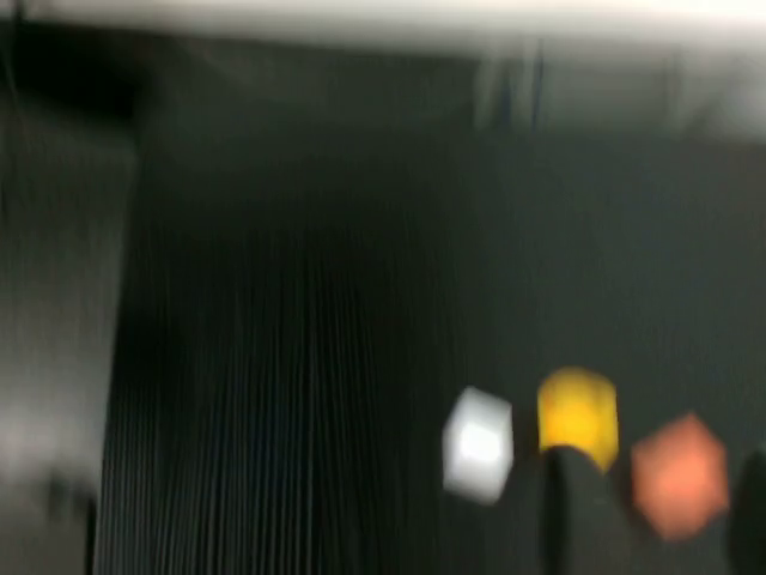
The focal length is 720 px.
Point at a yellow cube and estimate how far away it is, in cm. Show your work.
Pixel: (576, 398)
Edges: (539, 419), (616, 419)
Size in the image = 616 - 539 = 77 px
True size ≈ 5.9 cm
Depth = focal length · true size / size in the image = 720 · 5.9 / 77 = 55.2 cm
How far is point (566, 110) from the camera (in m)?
0.65
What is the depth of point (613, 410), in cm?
53.3
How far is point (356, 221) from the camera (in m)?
0.58
